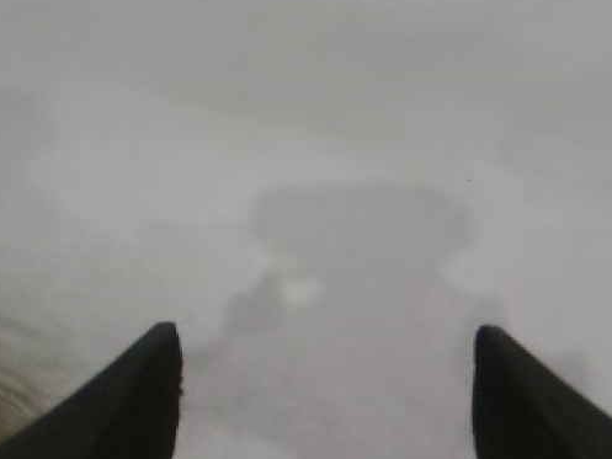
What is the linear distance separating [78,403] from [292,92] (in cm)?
21.7

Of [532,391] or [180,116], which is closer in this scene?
[532,391]

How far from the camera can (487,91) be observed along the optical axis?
28.1cm

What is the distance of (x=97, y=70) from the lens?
0.978 feet

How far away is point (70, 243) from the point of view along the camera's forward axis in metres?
0.289

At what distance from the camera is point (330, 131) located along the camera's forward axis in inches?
11.23

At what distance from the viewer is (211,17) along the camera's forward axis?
11.68 inches

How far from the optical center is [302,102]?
288mm

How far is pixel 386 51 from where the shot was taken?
11.32 inches

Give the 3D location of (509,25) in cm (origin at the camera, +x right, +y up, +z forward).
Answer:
(9.3, 9.4, 28.4)

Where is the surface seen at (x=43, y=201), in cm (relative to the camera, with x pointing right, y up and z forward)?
(-11.9, 1.3, 29.3)

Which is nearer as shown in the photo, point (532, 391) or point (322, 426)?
point (532, 391)

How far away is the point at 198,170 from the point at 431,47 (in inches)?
4.74

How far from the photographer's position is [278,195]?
0.283 m

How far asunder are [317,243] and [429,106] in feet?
0.263

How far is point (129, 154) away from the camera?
0.292 meters

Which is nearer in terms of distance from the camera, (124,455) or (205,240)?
(124,455)

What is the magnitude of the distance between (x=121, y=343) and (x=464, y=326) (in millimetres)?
149

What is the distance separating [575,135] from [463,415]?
131 millimetres

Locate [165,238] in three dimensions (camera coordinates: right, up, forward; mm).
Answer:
(-63, -4, 286)

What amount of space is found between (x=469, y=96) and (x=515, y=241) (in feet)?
0.224
